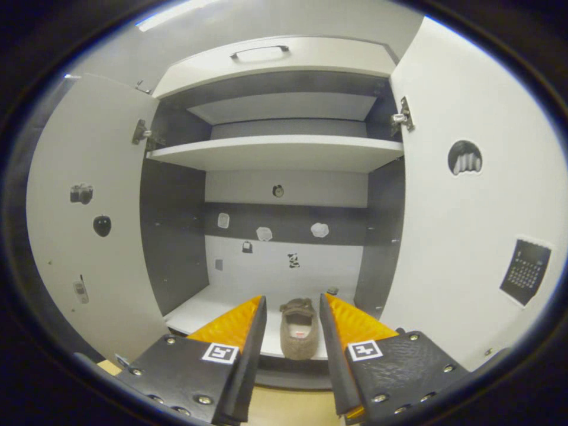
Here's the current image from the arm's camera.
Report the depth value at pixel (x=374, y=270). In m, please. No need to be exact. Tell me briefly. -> In this image, the depth of pixel (x=374, y=270) is roughly 0.36 m.
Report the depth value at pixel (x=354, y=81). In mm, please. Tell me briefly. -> The range from the camera to pixel (x=354, y=81) is 251 mm.
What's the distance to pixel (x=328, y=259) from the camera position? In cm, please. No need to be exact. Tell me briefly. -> Pixel (x=328, y=259) appears at a camera distance of 51 cm.
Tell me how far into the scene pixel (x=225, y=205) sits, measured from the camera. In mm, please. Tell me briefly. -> Pixel (x=225, y=205) is at a depth of 551 mm.
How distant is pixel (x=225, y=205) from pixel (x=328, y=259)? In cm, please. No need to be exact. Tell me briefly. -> The distance from pixel (x=328, y=259) to pixel (x=225, y=205) is 35 cm.
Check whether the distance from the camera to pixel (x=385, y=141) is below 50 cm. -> Yes
